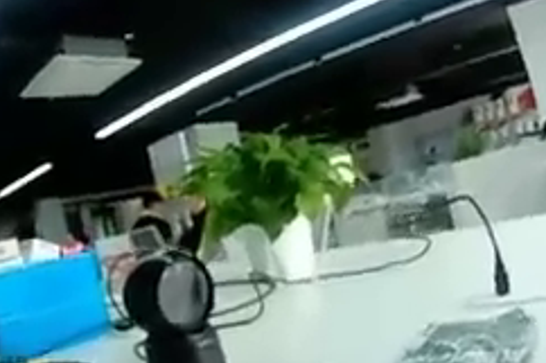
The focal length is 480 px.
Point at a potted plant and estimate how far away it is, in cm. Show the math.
Location: (274, 179)
Edges: (197, 160), (313, 215)
Span in pixels = sqrt((313 - 197)^2 + (215 - 160)^2) = 128 px
Actual span ≈ 25.8 cm
Distance from the camera = focal length * actual span / span in pixels = 480 * 25.8 / 128 = 96.8 cm
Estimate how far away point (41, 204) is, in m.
5.770
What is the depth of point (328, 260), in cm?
104.8
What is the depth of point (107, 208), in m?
5.626
